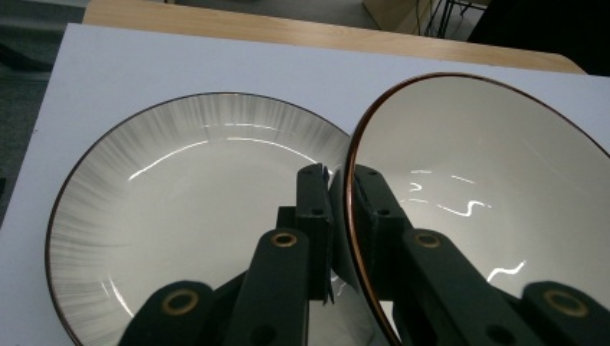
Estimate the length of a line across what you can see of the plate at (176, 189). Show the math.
True size ≈ 16.9 cm
Opposite edges: (48, 272), (323, 118)
Apparent size = √((323 - 48)² + (272 - 118)²) = 315 px
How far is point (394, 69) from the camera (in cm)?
35.2
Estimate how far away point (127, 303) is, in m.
0.144
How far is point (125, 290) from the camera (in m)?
0.147
